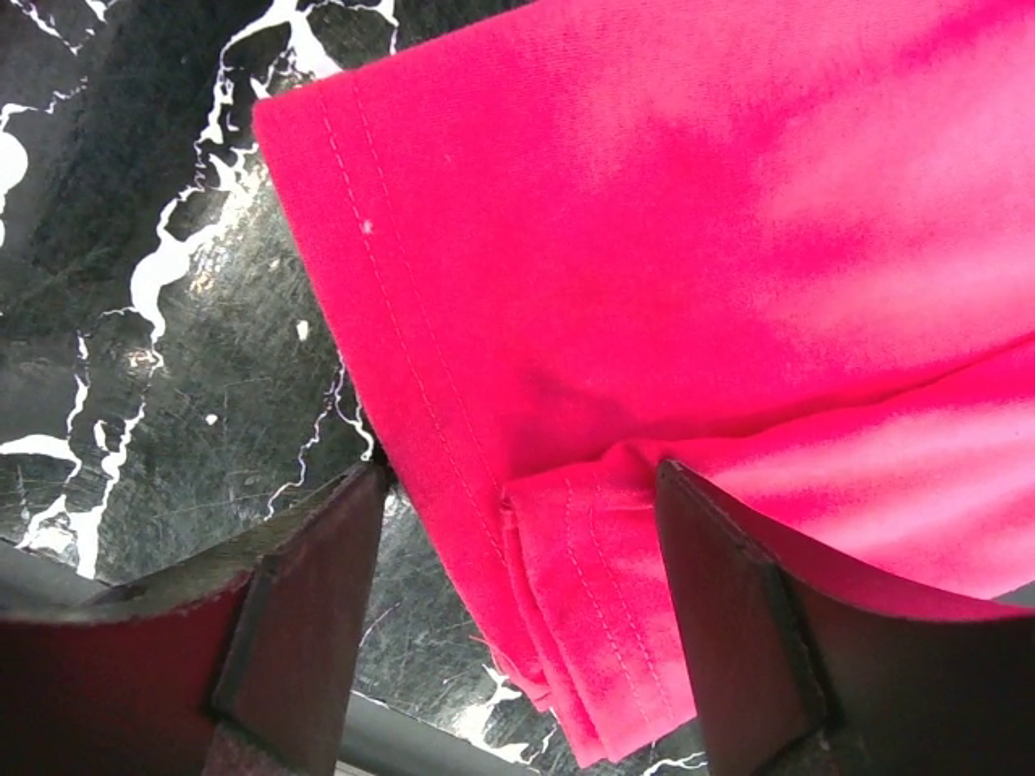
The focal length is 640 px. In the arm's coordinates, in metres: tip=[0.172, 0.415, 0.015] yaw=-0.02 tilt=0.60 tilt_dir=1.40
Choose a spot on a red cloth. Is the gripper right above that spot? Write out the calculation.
Red cloth: at (612, 235)
Going straight down, the gripper lands at: (516, 477)
Gap right in the picture ≈ 0.021 m
Gap up in the picture ≈ 0.055 m
Picture right, in the arm's axes = (cos(yaw), sin(yaw)) = (cos(-0.02), sin(-0.02)) = (1.000, -0.020)
Picture up, in the arm's axes = (-sin(yaw), cos(yaw)) = (0.020, 1.000)
Move = gap right × picture right + gap up × picture up = 0.021 × (1.000, -0.020) + 0.055 × (0.020, 1.000) = (0.022, 0.055) m
Goal = tip + move = (0.172, 0.415) + (0.022, 0.055) = (0.194, 0.470) m
Length of the move = √(0.022² + 0.055²) = 0.059 m
Lined up (within 0.02 m)? 0.059 ≥ 0.02, so no
